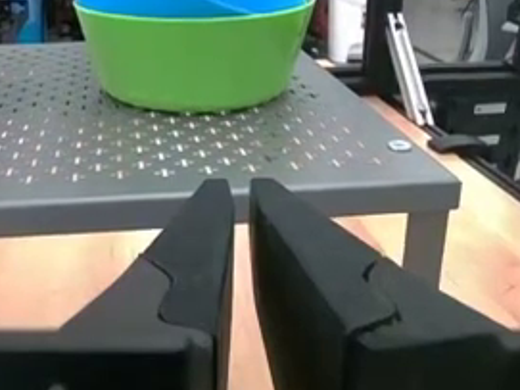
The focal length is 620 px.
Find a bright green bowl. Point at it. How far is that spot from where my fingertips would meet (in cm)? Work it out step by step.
Where the fingertips would meet: at (245, 213), depth ≈ 11.0 cm
Bright green bowl: at (192, 62), depth ≈ 27.1 cm
Ahead = object depth - fingertip depth = 27.1 - 11.0 = 16.1 cm
Right of the fingertips ≈ -0.8 cm
Down from the fingertips ≈ -3.7 cm
Distance = √(ahead² + right² + down²) = √(16.1² + (-0.8)² + (-3.7)²) = 16.5 cm
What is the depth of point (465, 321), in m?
0.060
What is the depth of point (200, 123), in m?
0.272
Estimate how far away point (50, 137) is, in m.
0.257
